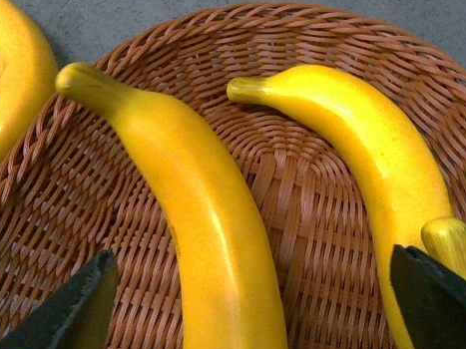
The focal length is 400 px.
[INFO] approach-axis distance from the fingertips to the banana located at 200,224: 2 inches
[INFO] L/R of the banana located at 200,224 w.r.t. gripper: left
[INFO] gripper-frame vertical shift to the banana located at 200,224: down 1 inch
